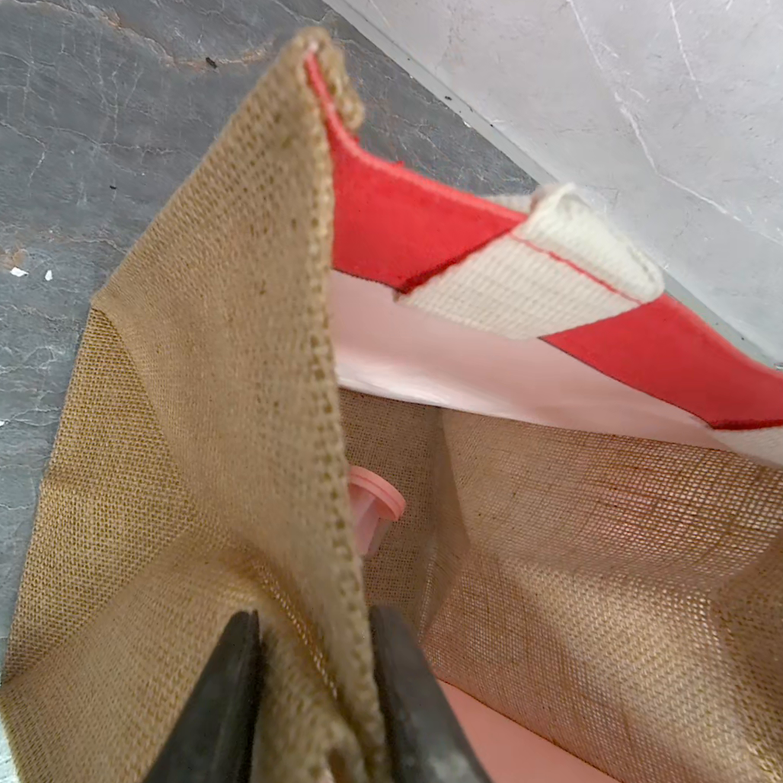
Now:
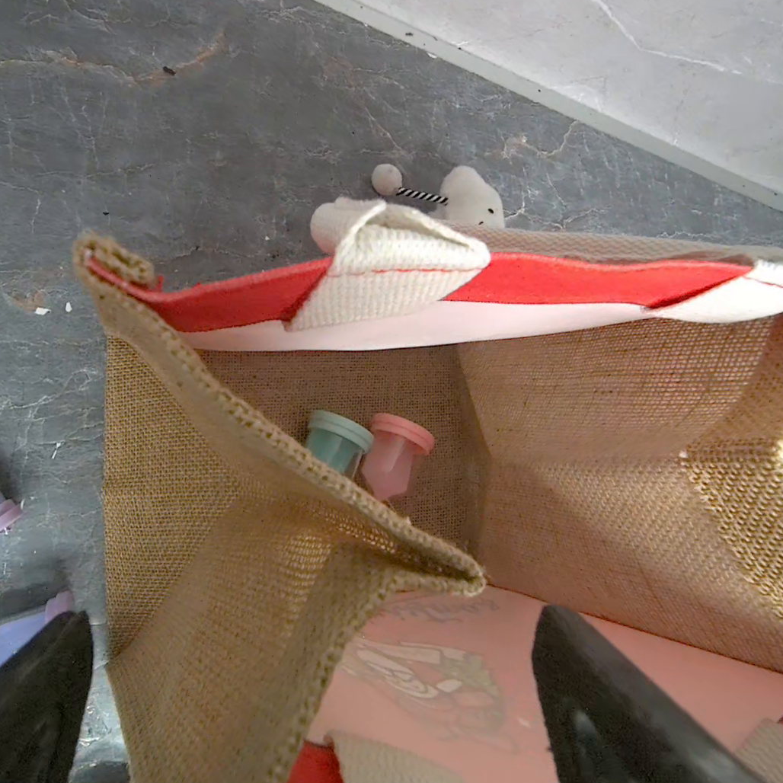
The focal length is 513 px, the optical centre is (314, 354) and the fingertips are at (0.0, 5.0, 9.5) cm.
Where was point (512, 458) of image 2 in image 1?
[495, 549]
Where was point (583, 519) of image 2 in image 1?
[567, 634]
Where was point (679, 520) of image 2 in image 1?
[685, 665]
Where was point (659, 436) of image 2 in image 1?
[677, 568]
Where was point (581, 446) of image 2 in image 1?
[581, 556]
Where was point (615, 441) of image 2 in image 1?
[621, 560]
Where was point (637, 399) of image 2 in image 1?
[646, 522]
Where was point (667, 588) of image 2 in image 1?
[647, 732]
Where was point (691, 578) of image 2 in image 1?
[681, 730]
